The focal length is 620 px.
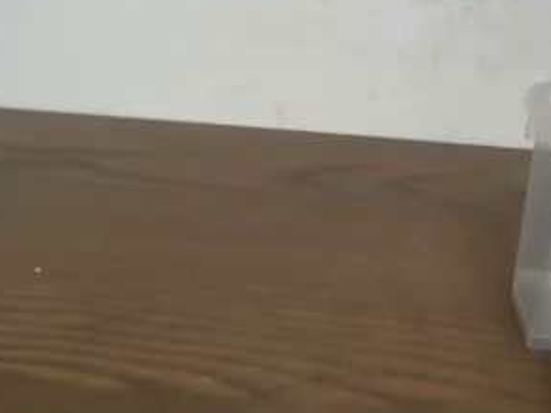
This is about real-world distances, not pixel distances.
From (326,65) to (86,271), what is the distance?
290 millimetres

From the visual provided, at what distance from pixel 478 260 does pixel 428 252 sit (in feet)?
0.116

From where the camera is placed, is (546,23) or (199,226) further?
(546,23)

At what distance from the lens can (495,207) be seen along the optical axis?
0.488 metres

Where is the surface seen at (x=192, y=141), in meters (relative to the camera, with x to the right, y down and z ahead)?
(-0.074, -0.060, 0.584)

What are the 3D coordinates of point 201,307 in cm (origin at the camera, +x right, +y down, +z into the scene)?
(-4.3, 6.2, 38.0)

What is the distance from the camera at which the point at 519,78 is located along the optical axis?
1.804ft

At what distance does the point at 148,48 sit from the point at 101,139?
3.72 inches

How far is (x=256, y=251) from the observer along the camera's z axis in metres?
0.431

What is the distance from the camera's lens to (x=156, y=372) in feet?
1.093

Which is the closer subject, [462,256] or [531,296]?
[531,296]

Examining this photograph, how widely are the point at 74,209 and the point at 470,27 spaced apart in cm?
36.3

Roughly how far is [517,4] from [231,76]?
0.266 meters

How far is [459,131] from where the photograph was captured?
584 millimetres

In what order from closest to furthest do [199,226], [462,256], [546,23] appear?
[462,256] < [199,226] < [546,23]

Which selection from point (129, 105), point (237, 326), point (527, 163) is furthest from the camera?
point (129, 105)

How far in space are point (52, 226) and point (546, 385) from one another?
34.5 centimetres

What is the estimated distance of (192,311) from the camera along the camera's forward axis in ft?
1.235

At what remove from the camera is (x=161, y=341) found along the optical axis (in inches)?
13.92

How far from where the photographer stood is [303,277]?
405 mm

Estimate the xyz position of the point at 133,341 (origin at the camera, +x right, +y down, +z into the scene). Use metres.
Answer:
(-0.078, 0.076, 0.354)

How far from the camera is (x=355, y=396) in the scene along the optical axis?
1.037 ft
